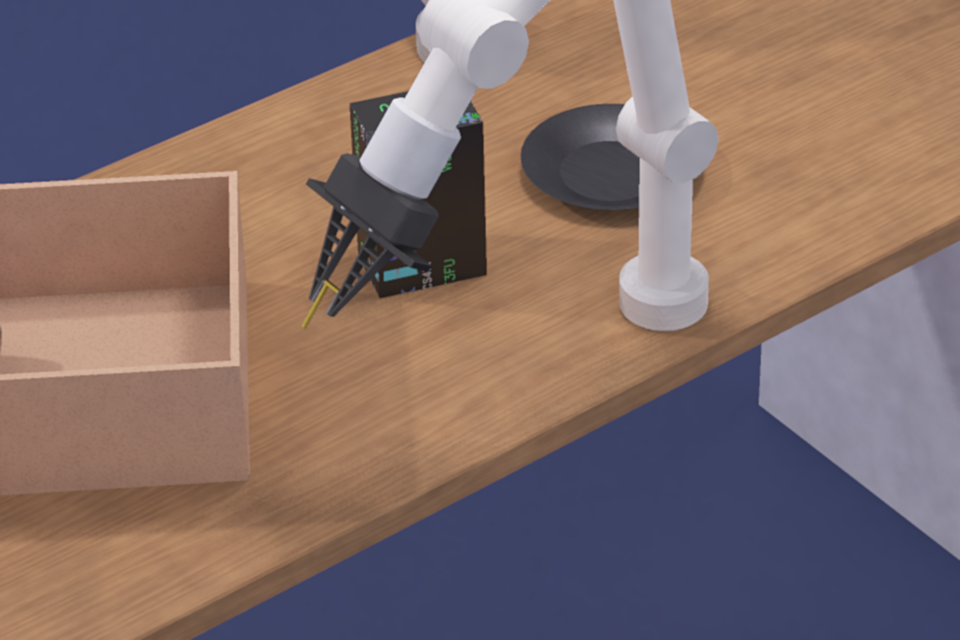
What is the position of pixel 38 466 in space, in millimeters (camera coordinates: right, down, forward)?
(-353, 117, 2450)

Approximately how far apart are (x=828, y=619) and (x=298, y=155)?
0.921 m

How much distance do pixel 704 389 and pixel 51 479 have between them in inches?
54.26

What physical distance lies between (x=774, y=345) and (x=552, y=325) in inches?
39.69

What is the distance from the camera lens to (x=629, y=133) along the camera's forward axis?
2.519 meters

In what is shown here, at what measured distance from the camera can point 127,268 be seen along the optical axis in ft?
8.696

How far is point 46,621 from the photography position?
2353 millimetres

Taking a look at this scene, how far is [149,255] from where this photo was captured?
264.3 cm

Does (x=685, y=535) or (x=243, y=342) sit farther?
(x=685, y=535)

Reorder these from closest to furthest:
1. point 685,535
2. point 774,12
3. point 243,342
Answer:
1. point 243,342
2. point 774,12
3. point 685,535

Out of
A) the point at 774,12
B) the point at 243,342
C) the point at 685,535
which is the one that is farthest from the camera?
the point at 685,535

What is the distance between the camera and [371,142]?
7.670ft

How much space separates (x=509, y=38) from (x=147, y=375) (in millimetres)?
393

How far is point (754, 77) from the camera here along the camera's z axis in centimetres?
290.7

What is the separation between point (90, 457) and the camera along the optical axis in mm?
2448

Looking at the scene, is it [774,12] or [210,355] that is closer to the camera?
[210,355]

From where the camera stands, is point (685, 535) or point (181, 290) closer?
point (181, 290)

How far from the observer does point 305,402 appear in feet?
8.363

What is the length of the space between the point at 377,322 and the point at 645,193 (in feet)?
0.864

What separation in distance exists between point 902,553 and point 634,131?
1.095 meters

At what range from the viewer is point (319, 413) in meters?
2.538

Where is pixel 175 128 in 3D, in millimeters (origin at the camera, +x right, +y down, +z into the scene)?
(-411, -259, 4141)

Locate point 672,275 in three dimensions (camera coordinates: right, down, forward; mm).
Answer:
(163, -38, 2591)
